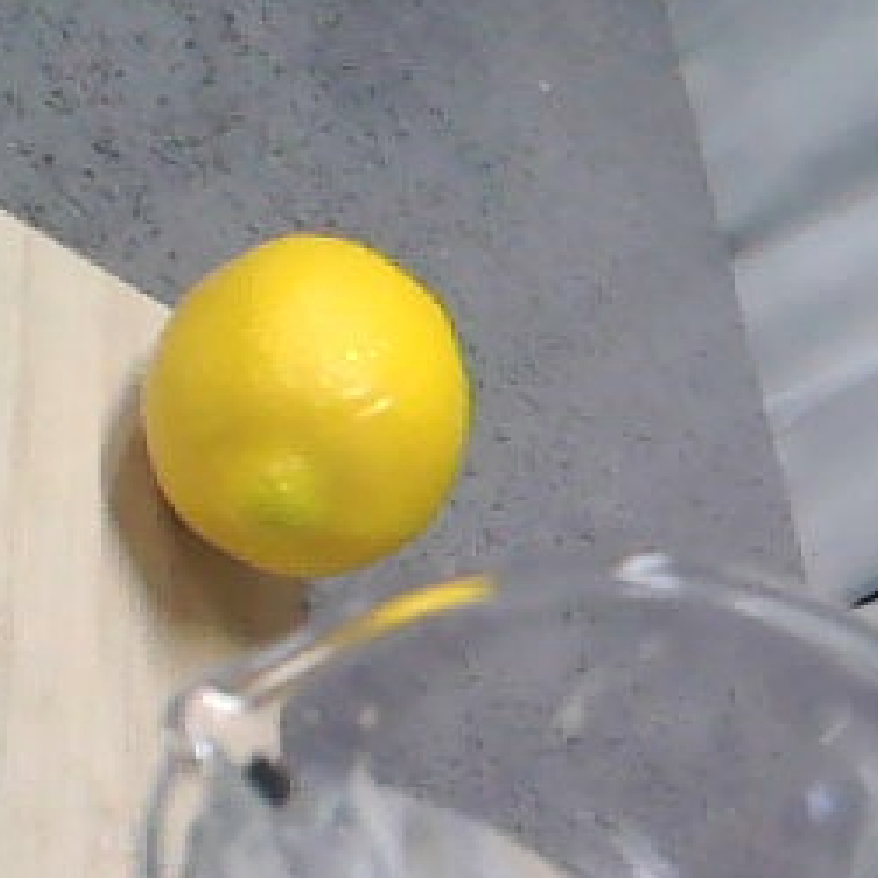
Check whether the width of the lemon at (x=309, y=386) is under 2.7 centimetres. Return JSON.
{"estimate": false}
